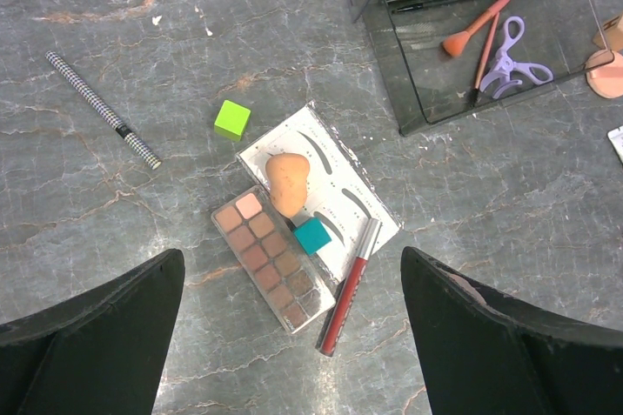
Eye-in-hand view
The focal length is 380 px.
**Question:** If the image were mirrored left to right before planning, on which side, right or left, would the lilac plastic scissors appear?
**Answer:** left

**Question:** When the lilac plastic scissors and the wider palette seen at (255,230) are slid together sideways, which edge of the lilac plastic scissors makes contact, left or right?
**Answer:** left

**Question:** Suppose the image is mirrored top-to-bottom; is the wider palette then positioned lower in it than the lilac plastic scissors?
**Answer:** no

